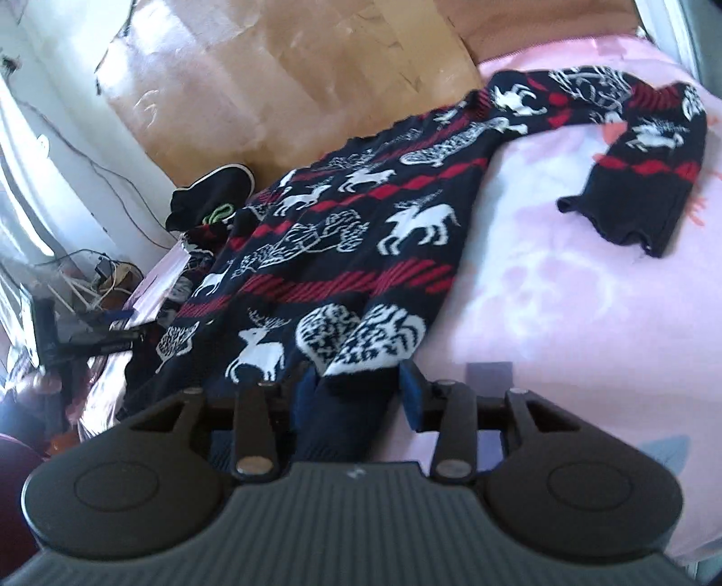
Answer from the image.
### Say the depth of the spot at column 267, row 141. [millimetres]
670 mm.

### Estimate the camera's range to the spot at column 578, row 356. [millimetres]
131 mm.

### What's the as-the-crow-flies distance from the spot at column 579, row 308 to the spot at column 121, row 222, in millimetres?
1002 mm.

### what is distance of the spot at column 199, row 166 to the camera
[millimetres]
751 mm.

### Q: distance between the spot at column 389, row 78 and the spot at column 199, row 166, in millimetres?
516 mm.

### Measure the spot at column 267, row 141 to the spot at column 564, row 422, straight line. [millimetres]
740 mm.

